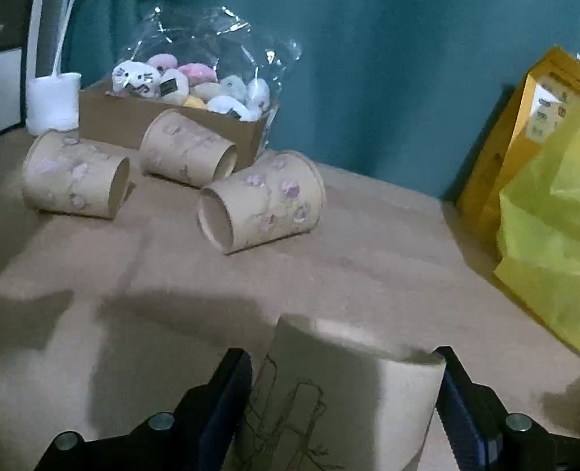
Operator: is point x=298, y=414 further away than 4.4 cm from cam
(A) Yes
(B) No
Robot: (A) Yes
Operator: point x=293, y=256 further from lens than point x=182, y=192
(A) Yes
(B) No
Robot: (B) No
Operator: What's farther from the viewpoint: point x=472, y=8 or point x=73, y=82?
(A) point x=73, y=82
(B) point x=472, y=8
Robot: (A) point x=73, y=82
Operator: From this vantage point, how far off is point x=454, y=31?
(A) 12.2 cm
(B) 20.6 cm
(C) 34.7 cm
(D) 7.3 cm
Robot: (C) 34.7 cm
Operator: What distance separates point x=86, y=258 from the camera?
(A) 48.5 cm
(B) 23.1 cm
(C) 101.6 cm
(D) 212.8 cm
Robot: (B) 23.1 cm
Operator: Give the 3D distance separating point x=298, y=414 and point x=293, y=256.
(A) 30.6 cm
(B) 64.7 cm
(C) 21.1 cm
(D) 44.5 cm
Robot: (C) 21.1 cm
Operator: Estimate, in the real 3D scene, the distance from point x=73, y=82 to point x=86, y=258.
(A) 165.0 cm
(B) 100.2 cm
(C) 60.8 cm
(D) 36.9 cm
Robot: (D) 36.9 cm
